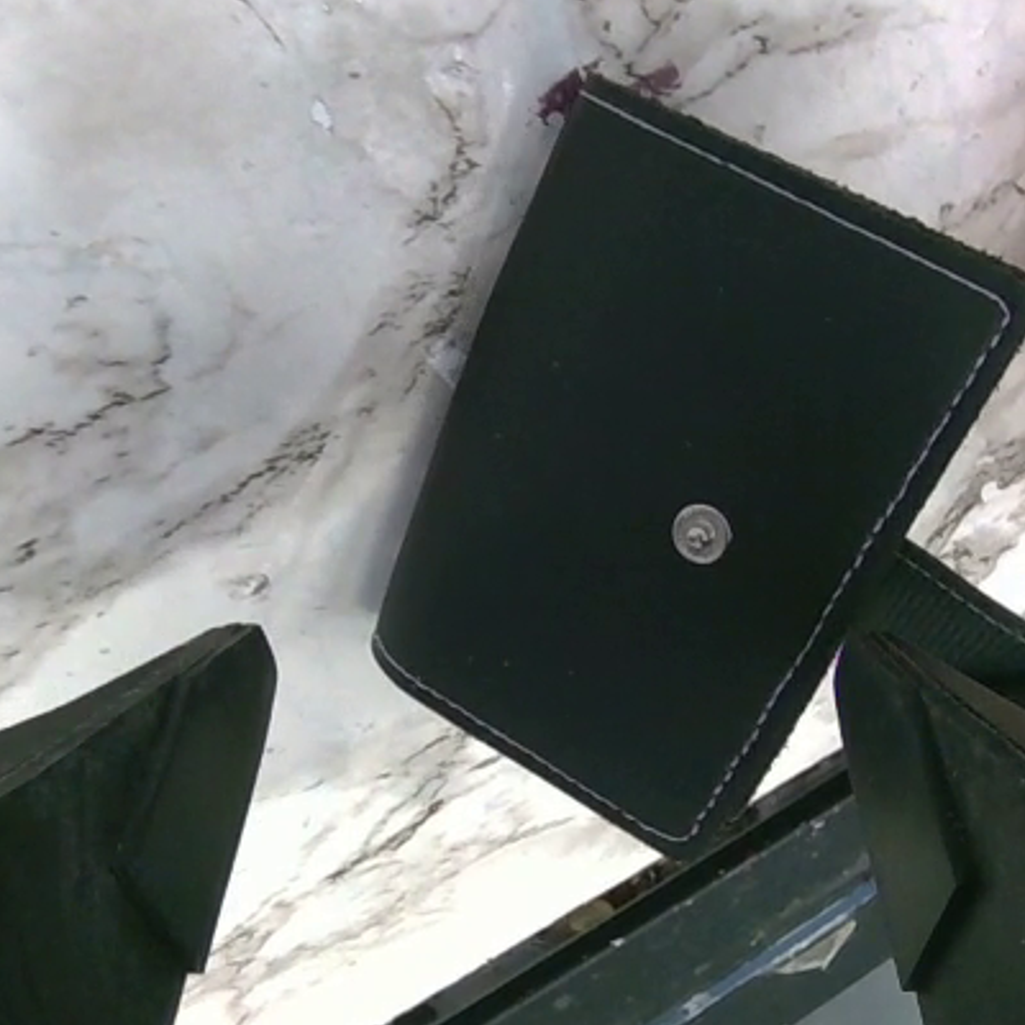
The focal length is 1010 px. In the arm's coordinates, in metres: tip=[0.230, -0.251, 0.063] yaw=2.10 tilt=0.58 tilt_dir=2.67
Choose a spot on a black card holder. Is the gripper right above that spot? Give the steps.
Black card holder: at (734, 365)
Where the gripper would land: (499, 586)
Error right in the picture ≈ 0.032 m
Error up in the picture ≈ 0.037 m
Picture right, in the arm's axes = (cos(yaw), sin(yaw)) = (cos(2.10), sin(2.10)) = (-0.505, 0.863)
Picture up, in the arm's axes = (-sin(yaw), cos(yaw)) = (-0.863, -0.505)
Move = error right · picture right + error up · picture up = 0.032 · (-0.505, 0.863) + 0.037 · (-0.863, -0.505) = (-0.048, 0.009) m
Target = tip + move = (0.230, -0.251) + (-0.048, 0.009) = (0.182, -0.242) m
Distance to move = √((-0.048)² + 0.009²) = 0.049 m
Lined up (within 0.02 m)? 0.049 ≥ 0.02, so no
